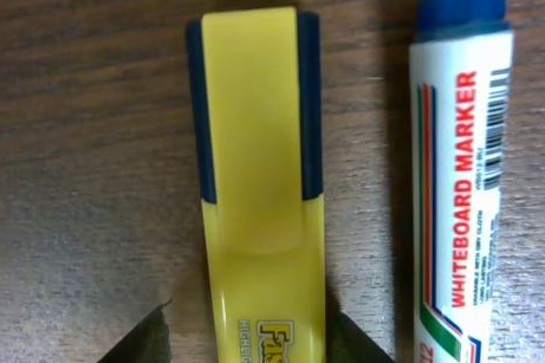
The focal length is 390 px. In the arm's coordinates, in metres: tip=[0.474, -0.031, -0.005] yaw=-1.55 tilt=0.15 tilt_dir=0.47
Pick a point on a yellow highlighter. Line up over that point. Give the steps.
Yellow highlighter: pixel (253, 47)
Going straight down, the gripper lands at: (247, 330)
Error right in the image ≈ 0.001 m
Error up in the image ≈ 0.065 m
Image right, in the arm's axes = (cos(yaw), sin(yaw)) = (cos(-1.55), sin(-1.55)) = (0.021, -1.000)
Image up, in the arm's axes = (-sin(yaw), cos(yaw)) = (1.000, 0.021)
Move = error right × image right + error up × image up = 0.001 × (0.021, -1.000) + 0.065 × (1.000, 0.021) = (0.065, 0.000) m
Goal = tip + move = (0.474, -0.031) + (0.065, 0.000) = (0.539, -0.031) m
Distance to move = √(0.065² + 0.000²) = 0.065 m
Lined up already (within 0.02 m)? 0.065 ≥ 0.02, so no
